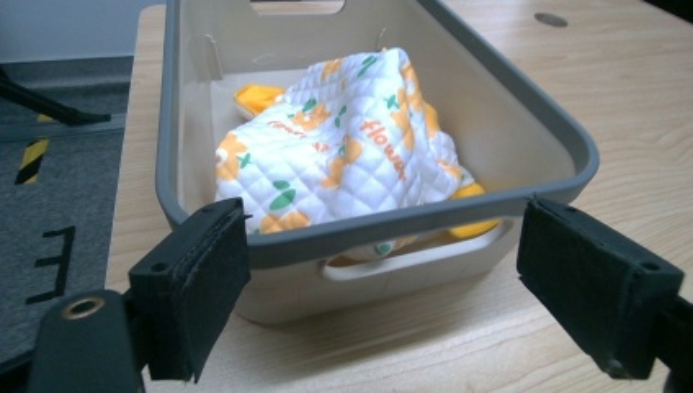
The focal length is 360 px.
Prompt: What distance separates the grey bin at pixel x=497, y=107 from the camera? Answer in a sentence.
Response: The depth of the grey bin at pixel x=497, y=107 is 222 mm.

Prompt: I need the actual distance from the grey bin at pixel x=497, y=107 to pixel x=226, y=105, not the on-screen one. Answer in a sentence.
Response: The estimated distance from pixel x=226, y=105 to the grey bin at pixel x=497, y=107 is 212 mm.

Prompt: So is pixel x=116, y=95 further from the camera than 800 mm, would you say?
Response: Yes.

